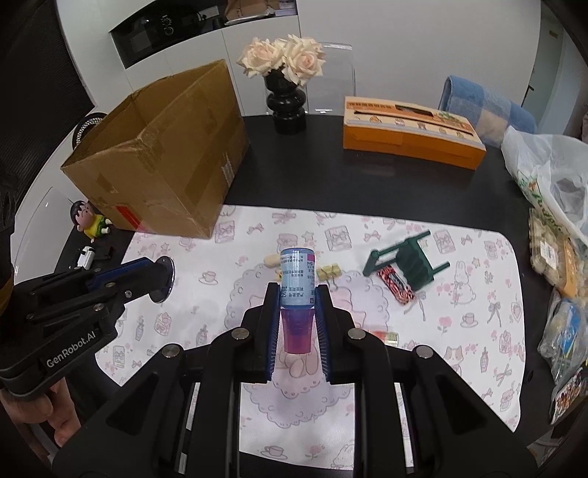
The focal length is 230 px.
Compare the white mat at <235, 265> with the black table at <315, 183>: which one is closer to the camera? Answer in a sentence.
That would be the white mat.
Estimate how far from the lens the orange carton at <411, 135> is. Answer in a sentence.
The orange carton at <411, 135> sits about 384mm away.
The spot at pixel <366, 288> — depth? Tell me briefly.
Close to 302mm.
Can you tell how far the spot at pixel <292, 277> is from the camera? Tell me briefly.
113mm or so.
Camera-to-spot at pixel <284, 381> range? Tell me briefly.
Maybe 248mm.
Report the point-to-point distance between the orange carton at <411, 135> and the spot at pixel <292, 277>. Tell me briefly.
Estimated: 421mm.
